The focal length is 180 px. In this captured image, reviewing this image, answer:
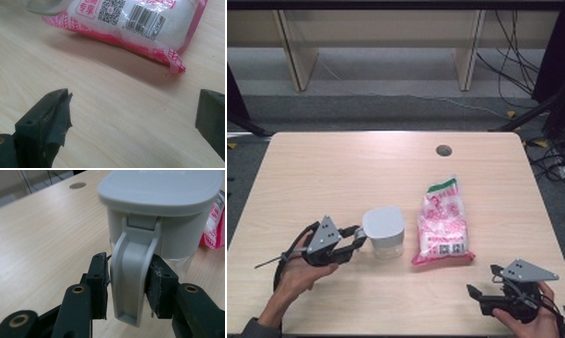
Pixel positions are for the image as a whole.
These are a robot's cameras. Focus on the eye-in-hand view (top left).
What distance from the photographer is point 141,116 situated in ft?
0.493

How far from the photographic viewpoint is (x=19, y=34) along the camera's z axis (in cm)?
22.7

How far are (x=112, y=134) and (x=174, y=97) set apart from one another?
6.2cm

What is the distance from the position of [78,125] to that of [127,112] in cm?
4.2

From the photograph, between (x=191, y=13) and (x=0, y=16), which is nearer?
(x=191, y=13)

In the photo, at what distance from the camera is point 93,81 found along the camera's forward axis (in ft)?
0.576

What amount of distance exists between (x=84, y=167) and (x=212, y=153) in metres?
0.093

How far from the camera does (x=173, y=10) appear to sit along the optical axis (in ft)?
0.479

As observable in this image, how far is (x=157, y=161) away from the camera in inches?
5.09

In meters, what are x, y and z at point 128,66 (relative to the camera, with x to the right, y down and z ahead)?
(0.016, -0.017, 0.181)

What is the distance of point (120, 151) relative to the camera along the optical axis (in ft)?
0.446

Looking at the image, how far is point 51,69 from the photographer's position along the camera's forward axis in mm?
189

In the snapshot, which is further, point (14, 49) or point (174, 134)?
point (14, 49)

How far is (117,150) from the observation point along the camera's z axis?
0.137 m

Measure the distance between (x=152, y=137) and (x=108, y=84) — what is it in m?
0.063

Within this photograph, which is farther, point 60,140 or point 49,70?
point 49,70

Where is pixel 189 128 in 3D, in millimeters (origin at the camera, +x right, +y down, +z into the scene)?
(60, 34, 140)

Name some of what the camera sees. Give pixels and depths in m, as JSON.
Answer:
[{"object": "pink bag", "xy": [135, 14], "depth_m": 0.151}]
